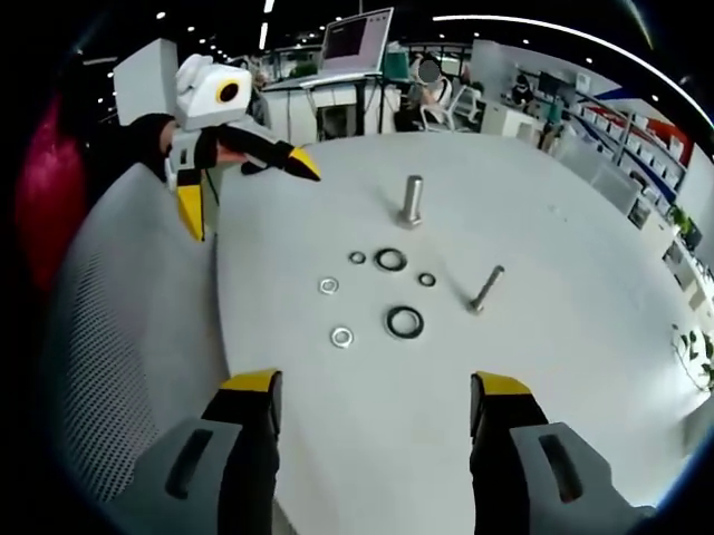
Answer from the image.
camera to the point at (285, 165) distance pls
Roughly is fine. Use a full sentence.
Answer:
The range from the camera to the point at (285, 165) is 0.22 m.
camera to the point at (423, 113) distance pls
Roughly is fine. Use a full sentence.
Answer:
The range from the camera to the point at (423, 113) is 1.90 m.
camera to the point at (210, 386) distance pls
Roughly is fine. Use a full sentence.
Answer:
The range from the camera to the point at (210, 386) is 0.16 m.
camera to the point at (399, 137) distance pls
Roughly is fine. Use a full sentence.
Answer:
The range from the camera to the point at (399, 137) is 0.58 m.
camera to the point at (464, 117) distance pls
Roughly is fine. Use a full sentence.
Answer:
The range from the camera to the point at (464, 117) is 2.55 m.
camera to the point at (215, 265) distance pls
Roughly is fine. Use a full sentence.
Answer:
The range from the camera to the point at (215, 265) is 0.25 m.
